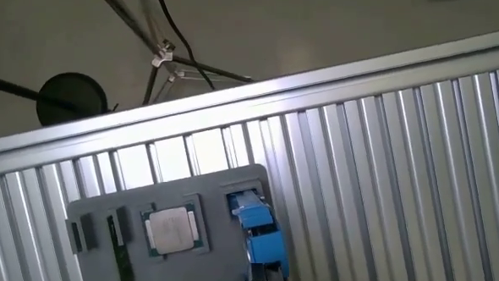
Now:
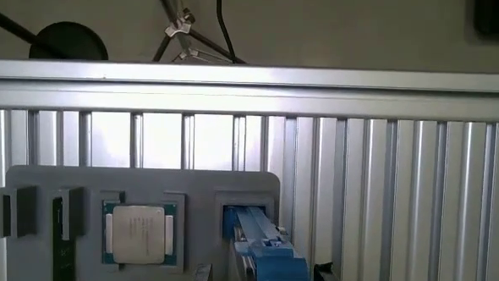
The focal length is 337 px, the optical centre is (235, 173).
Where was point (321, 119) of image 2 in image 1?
[286, 115]
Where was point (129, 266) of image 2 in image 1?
[170, 254]
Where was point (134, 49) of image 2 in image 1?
[127, 82]
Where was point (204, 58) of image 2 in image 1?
[190, 77]
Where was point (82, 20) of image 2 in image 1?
[76, 68]
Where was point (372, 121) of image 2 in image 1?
[324, 107]
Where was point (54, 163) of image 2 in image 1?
[98, 193]
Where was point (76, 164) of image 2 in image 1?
[114, 190]
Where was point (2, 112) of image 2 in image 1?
[53, 165]
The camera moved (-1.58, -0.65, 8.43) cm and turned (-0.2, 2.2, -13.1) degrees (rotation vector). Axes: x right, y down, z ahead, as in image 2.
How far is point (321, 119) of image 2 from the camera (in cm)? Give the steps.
In image 1: (286, 115)
Lens distortion: small
With the camera's turn undone = (286, 115) rotated by (0.2, -2.2, 13.1) degrees = (285, 126)
Disparity in x = 285 − 321 = -36 px
Pixels from centre = 285 − 235 = 50 px
Depth = (focal length × move right − pixels from centre × move ahead) / disparity = (337 × (-1.58) − 50 × 8.43) / (-36) = (-532.46 − 421.5) / (-36) = -953.96 / (-36) = 26.5 cm
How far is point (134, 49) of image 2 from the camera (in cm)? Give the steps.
In image 1: (127, 82)
Lens distortion: small
With the camera's turn undone = (127, 82) rotated by (0.2, -2.2, 13.1) degrees = (137, 56)
Disparity in y = 56 − 49 = 7 px, too small to triangulate
Depth ≈ 102.6 cm
